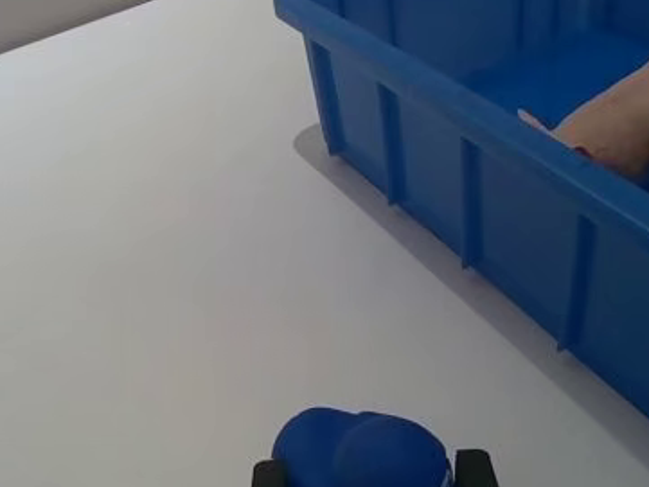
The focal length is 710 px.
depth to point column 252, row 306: 25.7 cm
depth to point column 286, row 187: 30.9 cm
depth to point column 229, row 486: 20.5 cm
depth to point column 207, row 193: 31.4 cm
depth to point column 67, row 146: 36.5 cm
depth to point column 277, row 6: 27.8 cm
